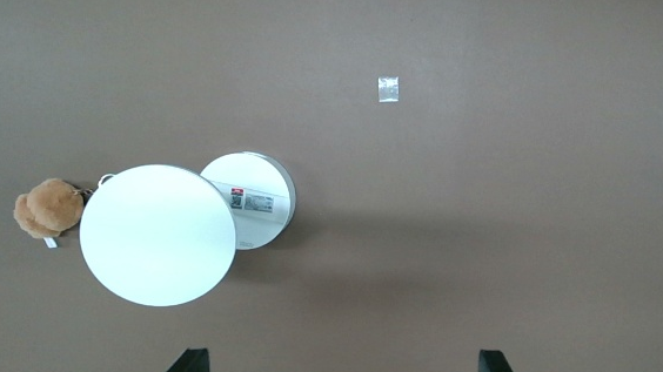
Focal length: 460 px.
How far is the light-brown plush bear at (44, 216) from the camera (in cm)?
57.3
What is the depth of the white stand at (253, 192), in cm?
54.0
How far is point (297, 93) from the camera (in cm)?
55.8
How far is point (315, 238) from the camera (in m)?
0.583
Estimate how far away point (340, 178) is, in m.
0.572
